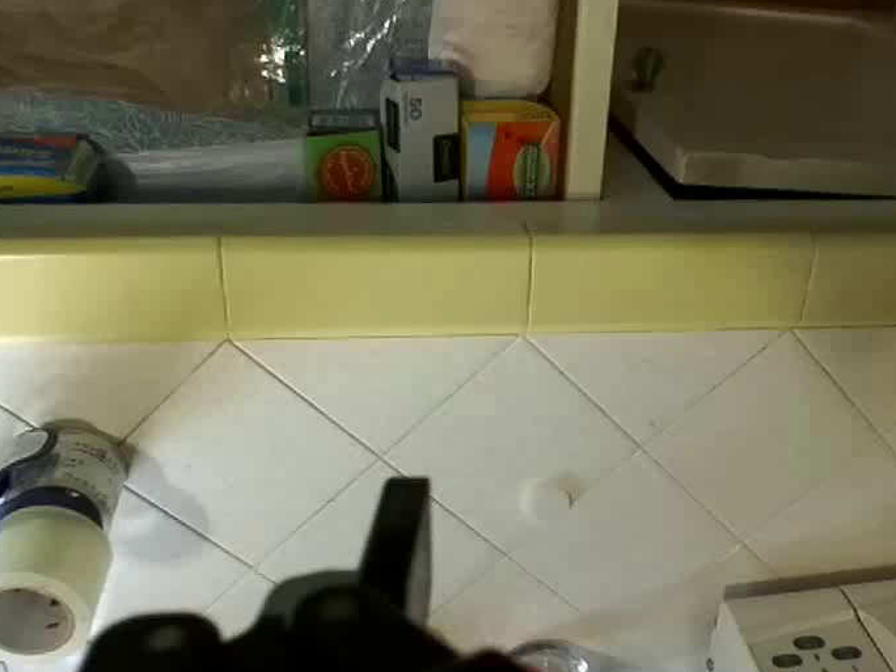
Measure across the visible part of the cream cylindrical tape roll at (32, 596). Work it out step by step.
True size: about 7.3 cm
Edges: (6, 653), (77, 513)
Apparent size = sqrt((77 - 6)^2 + (653 - 513)^2) = 157 px
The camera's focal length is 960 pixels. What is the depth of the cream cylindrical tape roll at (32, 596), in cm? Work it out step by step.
Distance = focal length * true size / apparent size = 960 * 7.3 / 157 = 44.6 cm
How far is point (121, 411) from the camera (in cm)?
51.1
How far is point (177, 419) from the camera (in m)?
0.52
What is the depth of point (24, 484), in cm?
47.4
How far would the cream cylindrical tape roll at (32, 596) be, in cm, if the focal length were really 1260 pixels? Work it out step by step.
Distance = focal length * true size / apparent size = 1260 * 7.3 / 157 = 58.6 cm
